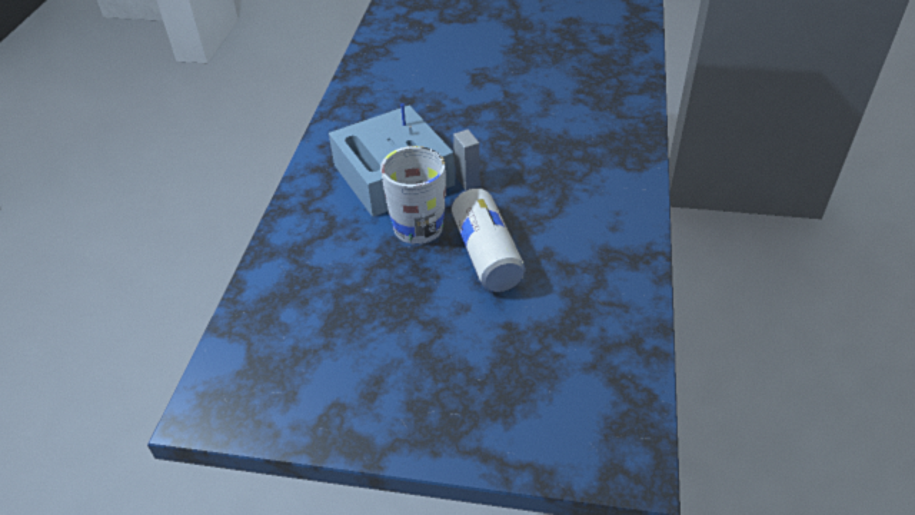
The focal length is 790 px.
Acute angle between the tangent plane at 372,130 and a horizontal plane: 0 deg
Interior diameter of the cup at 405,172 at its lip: 6.9 cm
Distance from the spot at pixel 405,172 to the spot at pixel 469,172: 9.5 cm
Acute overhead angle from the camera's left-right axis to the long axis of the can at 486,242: 74 deg
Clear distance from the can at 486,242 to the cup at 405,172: 0.9 cm
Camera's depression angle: 45 deg
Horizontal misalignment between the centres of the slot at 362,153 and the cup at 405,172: 11.0 cm
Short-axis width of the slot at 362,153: 1.9 cm
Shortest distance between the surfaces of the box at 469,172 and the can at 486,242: 5.5 cm
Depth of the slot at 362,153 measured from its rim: 3.1 cm
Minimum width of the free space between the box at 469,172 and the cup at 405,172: 5.4 cm
